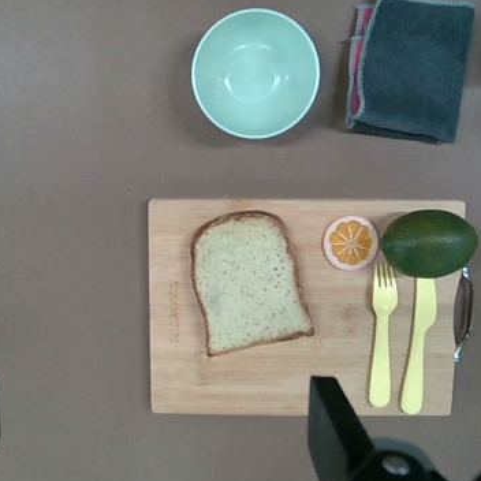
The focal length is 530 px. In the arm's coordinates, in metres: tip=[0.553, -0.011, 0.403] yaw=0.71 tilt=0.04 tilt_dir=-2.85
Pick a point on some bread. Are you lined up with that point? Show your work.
Bread: at (242, 263)
Going straight down, the gripper lands at: (194, 216)
Gap right in the picture ≈ 0.050 m
Gap up in the picture ≈ -0.051 m
Picture right, in the arm's axes = (cos(yaw), sin(yaw)) = (cos(0.71), sin(0.71)) = (0.758, 0.652)
Picture up, in the arm's axes = (-sin(yaw), cos(yaw)) = (-0.652, 0.758)
Move = gap right * picture right + gap up * picture up = 0.050 * (0.758, 0.652) + (-0.051) * (-0.652, 0.758) = (0.071, -0.006) m
New position = tip + move = (0.553, -0.011) + (0.071, -0.006) = (0.624, -0.017) m
Distance to move = sqrt(0.071^2 + (-0.006)^2) = 0.071 m
Lined up (within 0.02 m)? 0.071 >= 0.02, so no
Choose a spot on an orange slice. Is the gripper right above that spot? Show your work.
Orange slice: at (351, 235)
Going straight down, the gripper lands at: (194, 216)
Gap right in the picture ≈ 0.164 m
Gap up in the picture ≈ -0.021 m
Picture right, in the arm's axes = (cos(yaw), sin(yaw)) = (cos(0.71), sin(0.71)) = (0.758, 0.652)
Picture up, in the arm's axes = (-sin(yaw), cos(yaw)) = (-0.652, 0.758)
Move = gap right * picture right + gap up * picture up = 0.164 * (0.758, 0.652) + (-0.021) * (-0.652, 0.758) = (0.138, 0.091) m
New position = tip + move = (0.553, -0.011) + (0.138, 0.091) = (0.691, 0.080) m
Distance to move = sqrt(0.138^2 + 0.091^2) = 0.165 m
Lined up (within 0.02 m)? 0.165 >= 0.02, so no
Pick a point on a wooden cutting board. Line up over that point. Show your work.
Wooden cutting board: at (258, 379)
Going straight down, the gripper lands at: (194, 216)
Gap right in the picture ≈ 0.068 m
Gap up in the picture ≈ -0.181 m
Picture right, in the arm's axes = (cos(yaw), sin(yaw)) = (cos(0.71), sin(0.71)) = (0.758, 0.652)
Picture up, in the arm's axes = (-sin(yaw), cos(yaw)) = (-0.652, 0.758)
Move = gap right * picture right + gap up * picture up = 0.068 * (0.758, 0.652) + (-0.181) * (-0.652, 0.758) = (0.170, -0.093) m
New position = tip + move = (0.553, -0.011) + (0.170, -0.093) = (0.723, -0.104) m
Distance to move = sqrt(0.170^2 + (-0.093)^2) = 0.194 m
Lined up already (within 0.02 m)? 0.194 >= 0.02, so no
